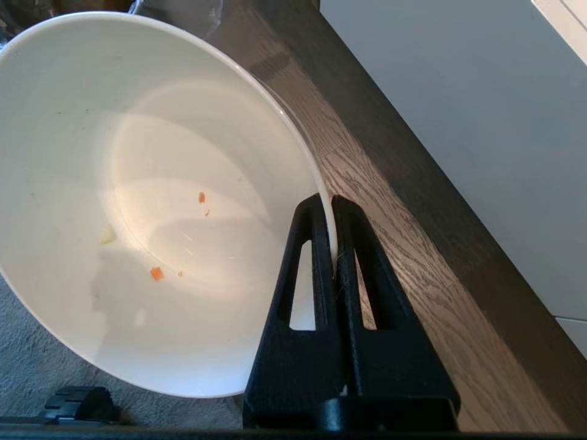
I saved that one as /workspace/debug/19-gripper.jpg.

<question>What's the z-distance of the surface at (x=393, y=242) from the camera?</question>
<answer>67.8 centimeters</answer>
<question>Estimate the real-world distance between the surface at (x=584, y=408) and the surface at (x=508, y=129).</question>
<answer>52.0 centimeters</answer>
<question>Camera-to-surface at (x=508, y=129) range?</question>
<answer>40.7 centimeters</answer>
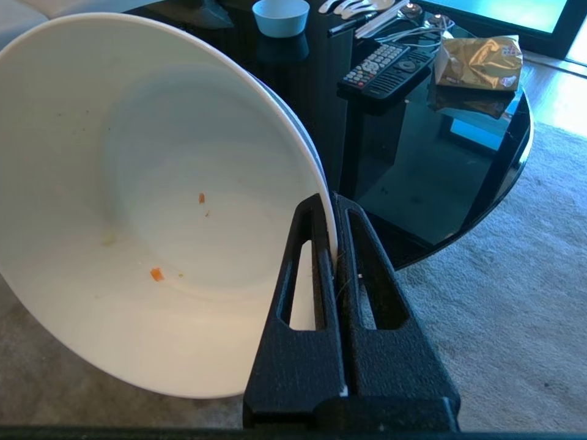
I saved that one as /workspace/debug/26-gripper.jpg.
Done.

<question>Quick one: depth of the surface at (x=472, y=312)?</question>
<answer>90.2 centimeters</answer>
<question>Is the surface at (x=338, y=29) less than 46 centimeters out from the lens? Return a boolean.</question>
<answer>False</answer>
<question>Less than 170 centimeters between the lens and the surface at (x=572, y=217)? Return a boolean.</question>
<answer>True</answer>
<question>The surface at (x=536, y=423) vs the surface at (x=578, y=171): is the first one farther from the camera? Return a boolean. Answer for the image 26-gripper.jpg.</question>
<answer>False</answer>
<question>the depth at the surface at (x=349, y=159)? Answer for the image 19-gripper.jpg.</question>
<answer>71.2 centimeters</answer>
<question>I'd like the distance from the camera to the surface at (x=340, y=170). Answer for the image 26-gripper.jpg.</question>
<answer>56.5 centimeters</answer>
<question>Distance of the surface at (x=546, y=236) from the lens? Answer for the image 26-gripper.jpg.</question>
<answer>105.2 centimeters</answer>
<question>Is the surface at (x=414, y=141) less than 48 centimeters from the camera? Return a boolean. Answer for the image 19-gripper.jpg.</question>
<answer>False</answer>
